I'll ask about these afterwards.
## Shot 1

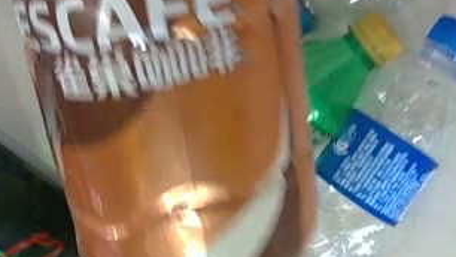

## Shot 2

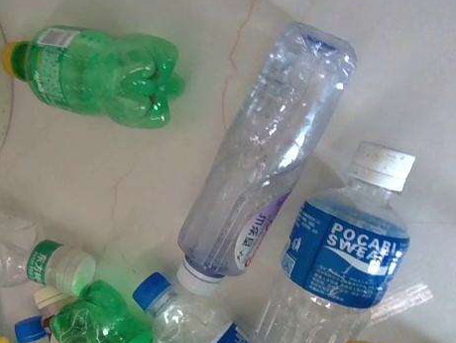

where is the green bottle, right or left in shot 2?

left

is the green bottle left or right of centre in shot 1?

right

